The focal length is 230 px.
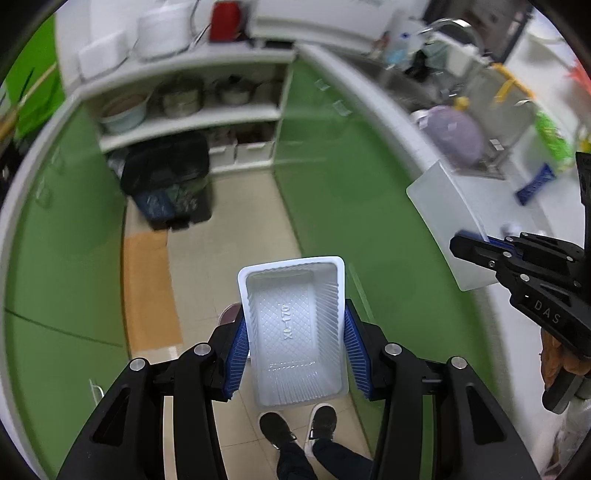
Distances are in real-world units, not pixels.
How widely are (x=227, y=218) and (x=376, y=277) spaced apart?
86.4 cm

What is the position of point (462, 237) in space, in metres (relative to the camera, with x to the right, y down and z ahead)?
(0.119, -0.010, 0.134)

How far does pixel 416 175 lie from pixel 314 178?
48.7cm

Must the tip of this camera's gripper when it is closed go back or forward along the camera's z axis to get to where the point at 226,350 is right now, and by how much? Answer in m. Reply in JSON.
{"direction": "back", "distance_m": 0.051}

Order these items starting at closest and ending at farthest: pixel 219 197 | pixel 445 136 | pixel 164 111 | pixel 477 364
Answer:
pixel 477 364 < pixel 445 136 < pixel 164 111 < pixel 219 197

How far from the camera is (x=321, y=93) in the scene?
1.904ft

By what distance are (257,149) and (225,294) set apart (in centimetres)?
77.8

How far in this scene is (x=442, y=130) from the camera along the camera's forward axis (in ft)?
1.37

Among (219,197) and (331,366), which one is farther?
(219,197)

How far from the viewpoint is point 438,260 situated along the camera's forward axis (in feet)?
1.15

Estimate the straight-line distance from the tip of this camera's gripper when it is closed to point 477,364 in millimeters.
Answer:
380

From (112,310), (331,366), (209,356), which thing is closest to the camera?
(209,356)

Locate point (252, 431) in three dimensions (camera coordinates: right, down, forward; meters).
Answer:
(-0.197, 0.774, 0.729)

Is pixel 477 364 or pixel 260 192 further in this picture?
pixel 260 192

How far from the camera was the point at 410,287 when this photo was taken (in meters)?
0.44

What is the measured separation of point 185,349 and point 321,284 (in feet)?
3.14

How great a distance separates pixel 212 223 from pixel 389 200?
93.5cm

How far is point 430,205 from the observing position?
0.15 meters

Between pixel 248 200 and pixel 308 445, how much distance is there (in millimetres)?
1270

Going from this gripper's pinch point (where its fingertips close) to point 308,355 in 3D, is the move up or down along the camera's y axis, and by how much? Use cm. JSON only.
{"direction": "down", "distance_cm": 2.8}

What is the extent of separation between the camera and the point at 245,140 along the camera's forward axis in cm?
117.7

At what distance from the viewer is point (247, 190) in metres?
1.26

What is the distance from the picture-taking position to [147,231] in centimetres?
102.1

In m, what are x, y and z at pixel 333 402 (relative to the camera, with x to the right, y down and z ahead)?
(0.160, 0.681, 0.849)

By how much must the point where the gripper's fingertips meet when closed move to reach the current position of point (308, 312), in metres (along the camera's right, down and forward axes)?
(0.007, 0.002, 0.001)

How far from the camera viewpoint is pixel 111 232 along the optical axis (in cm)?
82.4

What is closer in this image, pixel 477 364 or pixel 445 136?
pixel 477 364
